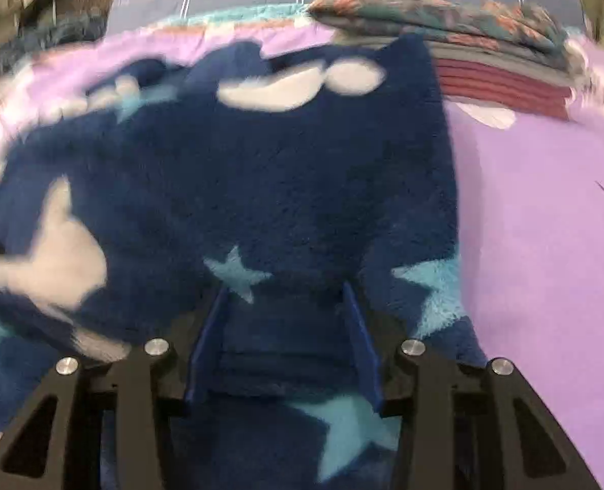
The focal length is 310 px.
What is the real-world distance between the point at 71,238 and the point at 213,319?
0.277ft

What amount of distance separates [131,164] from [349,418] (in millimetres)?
137

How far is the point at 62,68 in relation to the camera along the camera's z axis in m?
0.449

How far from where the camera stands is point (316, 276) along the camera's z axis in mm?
112

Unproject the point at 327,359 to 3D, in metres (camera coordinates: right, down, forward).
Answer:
(0.008, 0.037, 0.097)

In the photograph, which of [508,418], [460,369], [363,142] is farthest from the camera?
[363,142]

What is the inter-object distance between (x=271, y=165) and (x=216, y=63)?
5.20 inches

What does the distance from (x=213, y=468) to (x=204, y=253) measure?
7.9cm

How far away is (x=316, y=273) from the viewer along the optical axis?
112mm

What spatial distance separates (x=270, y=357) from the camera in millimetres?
98

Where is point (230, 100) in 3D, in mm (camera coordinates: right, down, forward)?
(-34, -69, 137)

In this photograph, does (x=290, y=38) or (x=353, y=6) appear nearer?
(x=353, y=6)

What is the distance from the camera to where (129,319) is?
0.344 feet

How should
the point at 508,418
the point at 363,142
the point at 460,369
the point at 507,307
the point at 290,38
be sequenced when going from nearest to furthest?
the point at 508,418
the point at 460,369
the point at 507,307
the point at 363,142
the point at 290,38

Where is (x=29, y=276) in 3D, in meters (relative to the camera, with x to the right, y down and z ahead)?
(-0.128, 0.020, 0.107)

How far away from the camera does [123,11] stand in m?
0.607

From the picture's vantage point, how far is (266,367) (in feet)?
0.316

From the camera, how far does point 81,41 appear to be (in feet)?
2.194

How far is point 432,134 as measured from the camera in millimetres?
123

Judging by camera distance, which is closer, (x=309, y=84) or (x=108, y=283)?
(x=108, y=283)

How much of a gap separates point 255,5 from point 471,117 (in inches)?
27.13

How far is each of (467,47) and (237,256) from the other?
0.197 metres
